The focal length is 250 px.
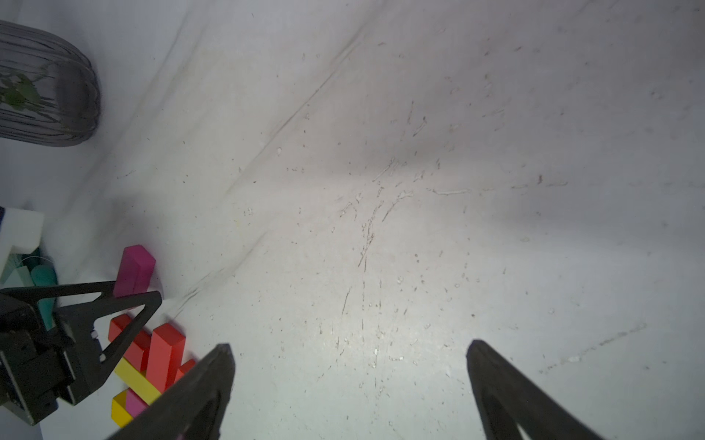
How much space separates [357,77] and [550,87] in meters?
0.11

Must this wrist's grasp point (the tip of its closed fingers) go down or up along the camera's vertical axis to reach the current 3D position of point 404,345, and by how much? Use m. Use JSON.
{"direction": "down", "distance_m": 0.033}

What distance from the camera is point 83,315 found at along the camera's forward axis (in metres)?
0.19

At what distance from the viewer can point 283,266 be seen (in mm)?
200

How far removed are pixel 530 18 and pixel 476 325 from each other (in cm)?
16.0

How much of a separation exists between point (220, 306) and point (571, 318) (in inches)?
10.30

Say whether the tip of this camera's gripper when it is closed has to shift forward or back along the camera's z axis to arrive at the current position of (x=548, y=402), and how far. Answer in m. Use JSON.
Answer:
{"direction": "back", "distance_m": 0.031}

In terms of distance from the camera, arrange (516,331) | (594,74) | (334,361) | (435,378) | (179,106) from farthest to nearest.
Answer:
(179,106) → (334,361) → (435,378) → (516,331) → (594,74)

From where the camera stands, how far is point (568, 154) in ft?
0.42

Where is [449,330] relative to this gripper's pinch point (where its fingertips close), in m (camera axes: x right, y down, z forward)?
(0.064, 0.018, 0.063)

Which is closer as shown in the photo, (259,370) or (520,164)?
(520,164)

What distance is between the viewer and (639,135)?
0.383ft

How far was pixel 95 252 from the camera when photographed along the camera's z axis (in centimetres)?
30.2

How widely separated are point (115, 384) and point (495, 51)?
1.680 ft

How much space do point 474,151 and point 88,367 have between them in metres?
0.31

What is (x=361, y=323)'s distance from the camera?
18.0cm

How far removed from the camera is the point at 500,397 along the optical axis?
7.5 centimetres

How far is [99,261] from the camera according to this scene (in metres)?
0.30

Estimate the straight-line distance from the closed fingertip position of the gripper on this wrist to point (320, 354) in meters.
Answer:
0.12

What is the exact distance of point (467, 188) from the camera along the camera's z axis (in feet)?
0.48

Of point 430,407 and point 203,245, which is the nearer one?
point 430,407

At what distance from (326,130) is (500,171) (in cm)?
11.1

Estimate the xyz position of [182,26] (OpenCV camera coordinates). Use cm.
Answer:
(-14.1, -15.1, 21.1)

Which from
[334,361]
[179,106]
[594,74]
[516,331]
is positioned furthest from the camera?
[179,106]

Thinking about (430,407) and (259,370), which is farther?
(259,370)

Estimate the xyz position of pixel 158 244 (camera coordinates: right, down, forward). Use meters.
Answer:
(-0.196, 0.028, 0.255)

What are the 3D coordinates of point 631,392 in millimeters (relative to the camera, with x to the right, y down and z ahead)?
(148, 86, 128)
